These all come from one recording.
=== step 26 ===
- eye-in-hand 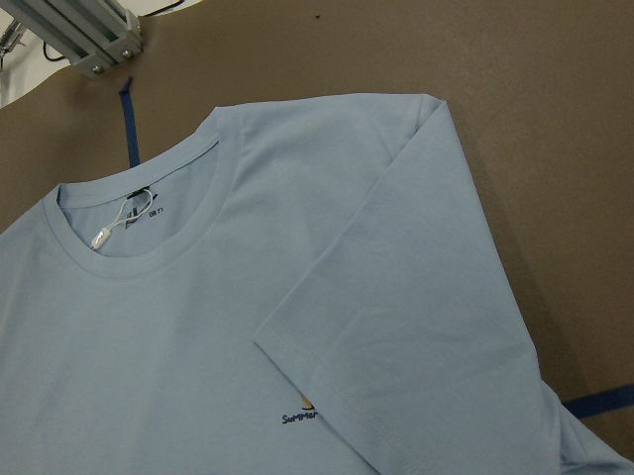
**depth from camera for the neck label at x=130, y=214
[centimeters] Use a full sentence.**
The depth of the neck label at x=130, y=214 is 37.4 cm.

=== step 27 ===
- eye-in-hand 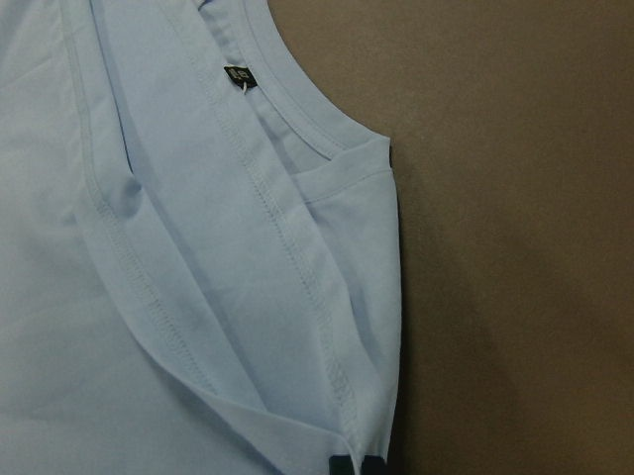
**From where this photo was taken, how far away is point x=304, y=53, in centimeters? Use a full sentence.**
Relative to the camera, point x=304, y=53 sits at a depth of 25.9 cm.

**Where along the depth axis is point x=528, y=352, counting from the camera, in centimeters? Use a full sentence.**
The camera sees point x=528, y=352 at a depth of 18.1 cm.

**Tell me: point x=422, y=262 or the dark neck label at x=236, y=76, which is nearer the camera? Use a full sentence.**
Of point x=422, y=262 and the dark neck label at x=236, y=76, the camera is closer to point x=422, y=262.

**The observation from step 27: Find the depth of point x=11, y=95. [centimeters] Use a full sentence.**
In camera coordinates, point x=11, y=95 has a depth of 31.3 cm.

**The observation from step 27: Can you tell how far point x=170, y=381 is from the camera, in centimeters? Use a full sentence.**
The range from the camera to point x=170, y=381 is 21.3 cm.

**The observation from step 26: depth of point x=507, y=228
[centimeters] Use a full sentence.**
The estimated depth of point x=507, y=228 from the camera is 27.8 cm.

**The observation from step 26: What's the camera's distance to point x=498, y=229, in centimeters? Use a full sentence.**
From the lens, point x=498, y=229 is about 27.9 cm away.

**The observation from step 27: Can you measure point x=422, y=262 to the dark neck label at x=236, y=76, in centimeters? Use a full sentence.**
The straight-line distance between point x=422, y=262 and the dark neck label at x=236, y=76 is 15.3 cm.

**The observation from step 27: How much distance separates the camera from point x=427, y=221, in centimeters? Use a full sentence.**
The distance from the camera to point x=427, y=221 is 20.9 cm.

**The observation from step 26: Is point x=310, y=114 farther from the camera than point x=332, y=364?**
yes

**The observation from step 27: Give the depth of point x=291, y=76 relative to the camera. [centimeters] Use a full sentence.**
As far as I can tell, point x=291, y=76 is 25.6 cm from the camera.

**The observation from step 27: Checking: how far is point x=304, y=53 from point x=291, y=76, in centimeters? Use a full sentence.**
Point x=304, y=53 and point x=291, y=76 sit about 1.6 cm from each other.

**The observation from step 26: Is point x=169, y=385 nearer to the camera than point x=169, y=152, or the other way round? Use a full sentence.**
Of the two, point x=169, y=152 and point x=169, y=385, the one nearest the camera is point x=169, y=385.

